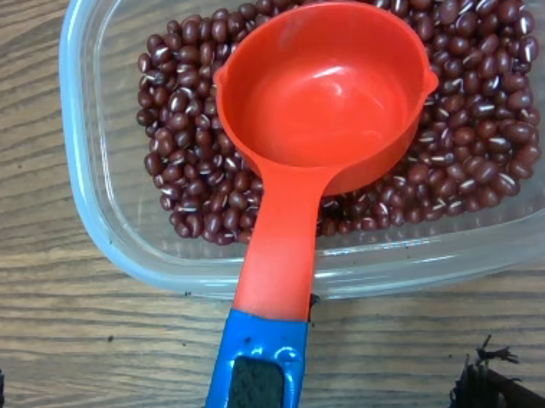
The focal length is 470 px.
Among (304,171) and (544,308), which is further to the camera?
(544,308)

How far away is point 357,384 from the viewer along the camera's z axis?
19.4 cm

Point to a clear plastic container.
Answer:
[98,219]

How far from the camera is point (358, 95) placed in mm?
170

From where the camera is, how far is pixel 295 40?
16.6 centimetres

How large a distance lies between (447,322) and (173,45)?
0.15 m

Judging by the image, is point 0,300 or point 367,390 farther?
point 0,300

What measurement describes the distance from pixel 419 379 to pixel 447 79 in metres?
0.12

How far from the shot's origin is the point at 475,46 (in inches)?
6.43

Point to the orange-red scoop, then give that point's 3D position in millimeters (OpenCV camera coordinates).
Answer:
[328,104], at (20, -36, 172)

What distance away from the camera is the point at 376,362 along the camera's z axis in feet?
0.63

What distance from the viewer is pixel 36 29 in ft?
0.77

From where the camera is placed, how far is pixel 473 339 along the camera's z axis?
186 mm

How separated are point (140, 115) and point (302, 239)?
84 mm

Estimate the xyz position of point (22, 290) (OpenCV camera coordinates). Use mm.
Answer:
(-129, 45, 229)

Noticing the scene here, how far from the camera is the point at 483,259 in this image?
0.12m

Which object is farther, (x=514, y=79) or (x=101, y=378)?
(x=101, y=378)

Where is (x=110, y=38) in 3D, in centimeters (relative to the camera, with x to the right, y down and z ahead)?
(-5.5, -5.6, 15.5)

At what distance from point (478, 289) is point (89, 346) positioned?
0.17 meters
